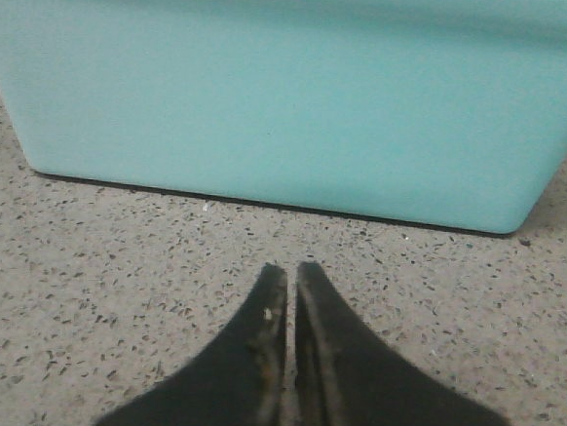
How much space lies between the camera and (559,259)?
20.9 centimetres

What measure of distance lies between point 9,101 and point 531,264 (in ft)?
0.727

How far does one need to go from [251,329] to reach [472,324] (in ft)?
0.405

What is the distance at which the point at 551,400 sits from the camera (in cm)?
15.8

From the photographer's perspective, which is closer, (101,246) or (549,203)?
(101,246)

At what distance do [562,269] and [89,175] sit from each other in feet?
0.680

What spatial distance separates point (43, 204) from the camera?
20.7 centimetres

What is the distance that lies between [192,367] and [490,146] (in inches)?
5.90

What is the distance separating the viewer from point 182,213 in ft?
0.689

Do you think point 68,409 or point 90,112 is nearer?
point 68,409

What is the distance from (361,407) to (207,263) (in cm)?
13.7

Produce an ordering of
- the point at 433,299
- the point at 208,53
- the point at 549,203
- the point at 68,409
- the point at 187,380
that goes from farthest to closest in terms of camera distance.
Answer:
the point at 549,203 > the point at 433,299 > the point at 208,53 > the point at 68,409 > the point at 187,380

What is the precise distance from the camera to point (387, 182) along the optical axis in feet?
0.648

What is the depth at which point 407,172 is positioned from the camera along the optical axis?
0.193m

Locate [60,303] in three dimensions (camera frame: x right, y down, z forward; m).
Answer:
(-0.077, 0.031, 0.170)

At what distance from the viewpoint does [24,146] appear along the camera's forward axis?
0.206m

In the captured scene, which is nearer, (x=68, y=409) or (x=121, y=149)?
(x=68, y=409)

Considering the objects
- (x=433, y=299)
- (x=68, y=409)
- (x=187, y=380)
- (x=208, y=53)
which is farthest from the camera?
(x=433, y=299)

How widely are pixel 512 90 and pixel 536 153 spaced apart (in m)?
0.031

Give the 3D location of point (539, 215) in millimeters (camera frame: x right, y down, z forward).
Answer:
(123, 1, 232)

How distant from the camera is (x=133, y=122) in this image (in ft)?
0.621

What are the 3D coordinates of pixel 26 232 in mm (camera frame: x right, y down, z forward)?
(-101, 7, 194)

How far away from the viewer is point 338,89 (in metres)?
0.169
